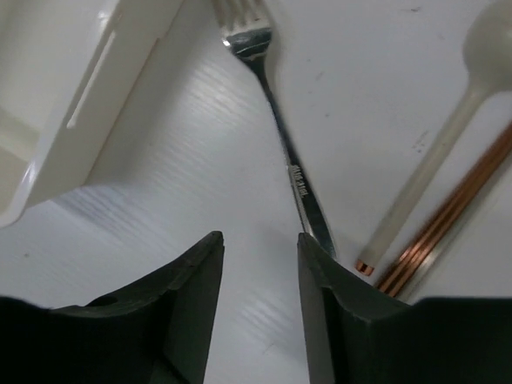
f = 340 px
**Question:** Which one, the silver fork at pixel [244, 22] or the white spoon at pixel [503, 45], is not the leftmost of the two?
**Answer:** the white spoon

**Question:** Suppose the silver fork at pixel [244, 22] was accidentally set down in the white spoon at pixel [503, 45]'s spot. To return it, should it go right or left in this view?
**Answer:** left

